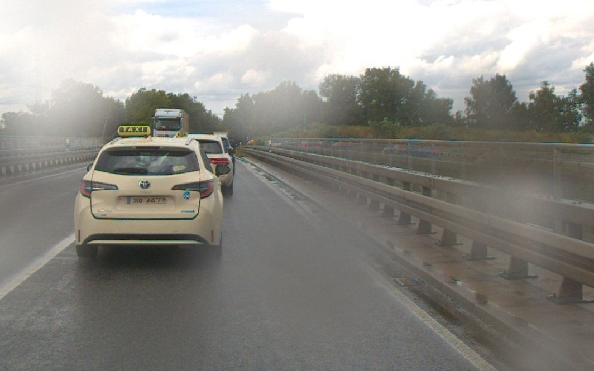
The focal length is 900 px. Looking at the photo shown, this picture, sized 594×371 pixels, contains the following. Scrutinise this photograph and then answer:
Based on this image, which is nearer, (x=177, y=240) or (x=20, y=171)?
(x=177, y=240)

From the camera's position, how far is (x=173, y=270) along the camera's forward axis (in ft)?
33.0

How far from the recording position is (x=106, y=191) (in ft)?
32.1

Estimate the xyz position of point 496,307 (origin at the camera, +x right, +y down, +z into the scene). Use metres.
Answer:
(1.66, 0.97, 7.79)

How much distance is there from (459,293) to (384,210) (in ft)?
24.2

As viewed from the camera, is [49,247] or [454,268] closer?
[454,268]

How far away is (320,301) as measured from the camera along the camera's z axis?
8311mm

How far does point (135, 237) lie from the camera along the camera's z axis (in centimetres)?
980

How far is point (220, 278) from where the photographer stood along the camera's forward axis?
1004cm

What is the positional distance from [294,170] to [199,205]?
2335 centimetres

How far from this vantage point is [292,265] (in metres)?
10.6

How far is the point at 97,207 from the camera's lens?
32.2 ft

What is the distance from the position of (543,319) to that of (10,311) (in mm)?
4387

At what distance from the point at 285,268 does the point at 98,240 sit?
2.14 metres

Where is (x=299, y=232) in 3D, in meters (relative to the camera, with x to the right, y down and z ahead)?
(0.04, 0.69, 14.10)

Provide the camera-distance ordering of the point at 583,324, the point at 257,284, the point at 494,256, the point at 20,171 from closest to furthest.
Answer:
1. the point at 583,324
2. the point at 257,284
3. the point at 494,256
4. the point at 20,171

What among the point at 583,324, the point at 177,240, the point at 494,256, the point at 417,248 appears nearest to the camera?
the point at 583,324

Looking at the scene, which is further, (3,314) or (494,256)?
(494,256)

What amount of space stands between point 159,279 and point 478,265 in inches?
138

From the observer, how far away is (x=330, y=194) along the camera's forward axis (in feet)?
69.3

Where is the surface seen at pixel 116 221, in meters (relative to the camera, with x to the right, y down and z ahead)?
(-1.99, 0.38, 9.84)

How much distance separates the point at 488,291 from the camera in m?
8.47

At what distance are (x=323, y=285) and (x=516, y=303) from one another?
7.05ft
